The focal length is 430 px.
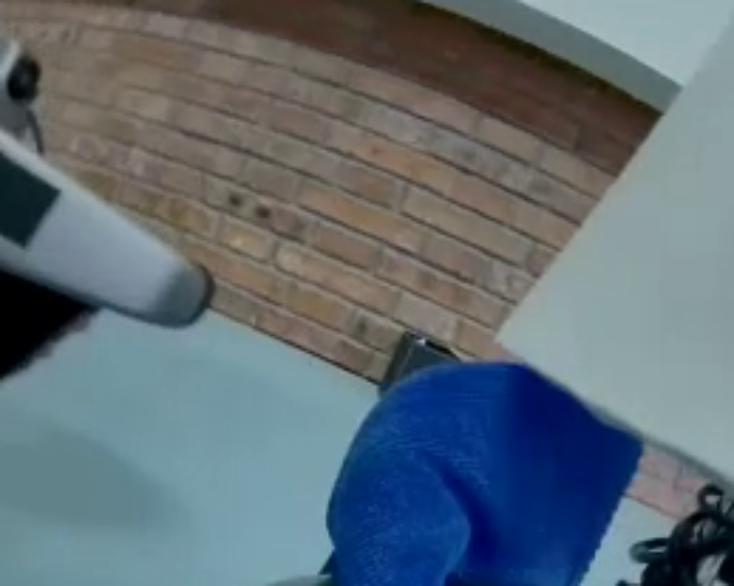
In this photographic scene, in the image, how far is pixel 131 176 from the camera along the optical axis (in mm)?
852

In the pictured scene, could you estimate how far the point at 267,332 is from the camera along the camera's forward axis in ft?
2.668

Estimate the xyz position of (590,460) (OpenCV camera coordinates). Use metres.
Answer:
(0.062, 0.044, 0.102)

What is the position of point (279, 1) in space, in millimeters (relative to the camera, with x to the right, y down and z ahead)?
(-178, -590, 805)

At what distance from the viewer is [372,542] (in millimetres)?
90

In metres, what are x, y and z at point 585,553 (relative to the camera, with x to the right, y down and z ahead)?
(0.061, 0.071, 0.096)

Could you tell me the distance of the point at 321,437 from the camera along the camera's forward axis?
20.03 inches

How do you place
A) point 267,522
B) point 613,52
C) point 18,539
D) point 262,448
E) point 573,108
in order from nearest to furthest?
point 18,539 → point 267,522 → point 262,448 → point 613,52 → point 573,108

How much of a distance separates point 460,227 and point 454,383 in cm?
68.2

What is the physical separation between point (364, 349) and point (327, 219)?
9.79 inches

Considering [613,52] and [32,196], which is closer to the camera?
[32,196]

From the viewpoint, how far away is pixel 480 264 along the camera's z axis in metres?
0.758

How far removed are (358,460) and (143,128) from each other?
96.1 cm

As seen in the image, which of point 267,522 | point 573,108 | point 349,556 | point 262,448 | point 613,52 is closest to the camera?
point 349,556

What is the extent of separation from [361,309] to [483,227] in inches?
10.42

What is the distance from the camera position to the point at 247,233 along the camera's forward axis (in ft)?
2.679

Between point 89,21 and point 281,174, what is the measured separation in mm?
660

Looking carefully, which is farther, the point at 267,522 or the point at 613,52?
the point at 613,52

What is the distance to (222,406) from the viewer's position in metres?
0.491

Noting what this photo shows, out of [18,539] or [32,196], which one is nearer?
[32,196]

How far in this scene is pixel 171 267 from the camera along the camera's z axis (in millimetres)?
127

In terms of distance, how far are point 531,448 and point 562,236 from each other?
72.0cm

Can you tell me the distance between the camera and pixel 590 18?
59.5 cm
